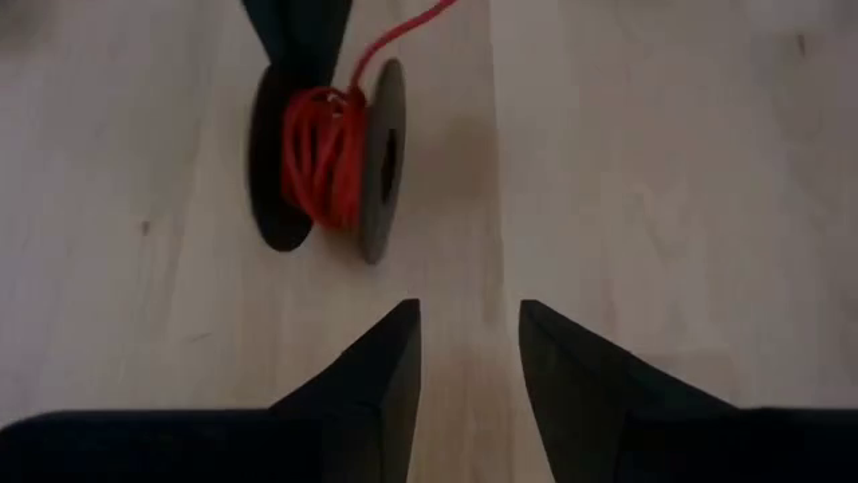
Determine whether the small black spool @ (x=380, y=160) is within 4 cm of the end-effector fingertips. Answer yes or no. No
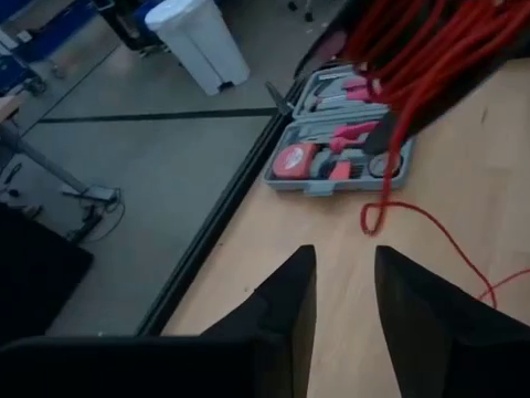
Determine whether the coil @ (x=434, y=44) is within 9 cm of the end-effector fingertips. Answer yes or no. Yes
